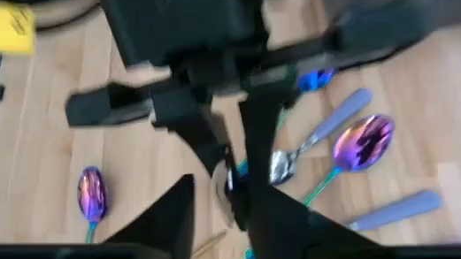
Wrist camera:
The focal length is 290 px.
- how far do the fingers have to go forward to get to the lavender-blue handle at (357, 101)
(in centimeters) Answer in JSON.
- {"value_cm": 22.2}
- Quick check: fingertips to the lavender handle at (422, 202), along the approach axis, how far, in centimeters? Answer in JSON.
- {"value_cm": 14.1}
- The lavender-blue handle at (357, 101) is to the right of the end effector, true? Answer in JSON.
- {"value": true}
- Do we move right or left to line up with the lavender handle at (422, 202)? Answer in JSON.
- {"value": "right"}
